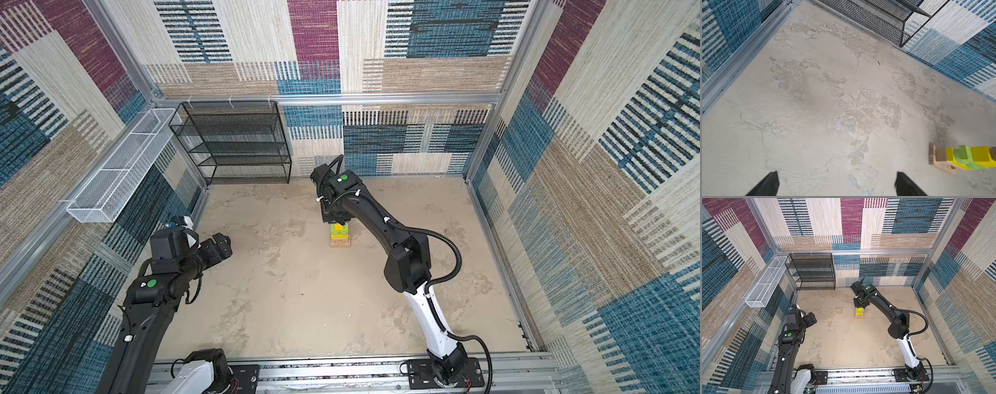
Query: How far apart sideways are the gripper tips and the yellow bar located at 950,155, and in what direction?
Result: 0.277 metres right
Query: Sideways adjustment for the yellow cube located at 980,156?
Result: 0.306 metres right
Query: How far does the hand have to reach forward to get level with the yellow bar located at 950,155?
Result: 0.160 metres
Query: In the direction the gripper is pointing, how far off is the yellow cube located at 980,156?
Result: 0.132 metres
